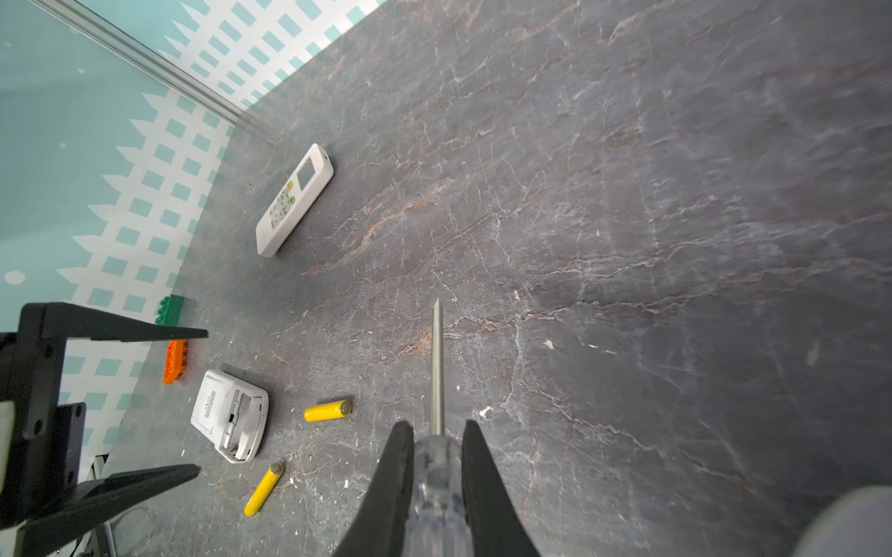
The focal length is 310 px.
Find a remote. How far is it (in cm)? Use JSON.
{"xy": [308, 180], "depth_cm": 33.8}
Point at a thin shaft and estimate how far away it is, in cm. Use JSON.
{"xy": [438, 418], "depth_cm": 9.4}
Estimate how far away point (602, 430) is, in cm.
13.1
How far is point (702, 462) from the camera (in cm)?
11.1
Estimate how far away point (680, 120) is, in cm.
14.7
